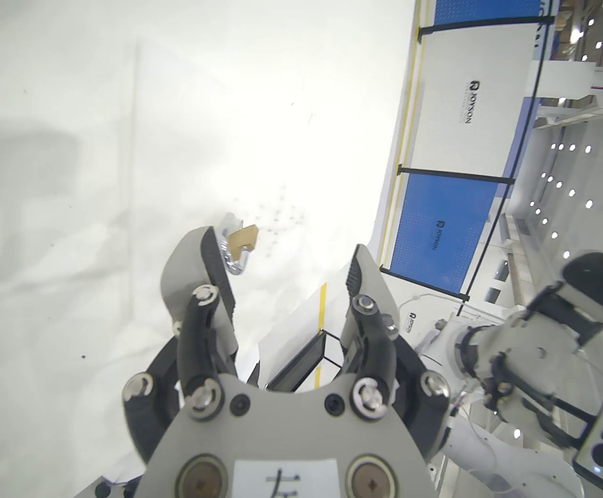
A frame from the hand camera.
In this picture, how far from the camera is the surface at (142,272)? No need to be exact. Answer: 0.2 meters.
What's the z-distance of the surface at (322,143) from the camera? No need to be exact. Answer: 0.3 meters.
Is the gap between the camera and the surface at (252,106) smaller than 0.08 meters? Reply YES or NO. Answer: NO.
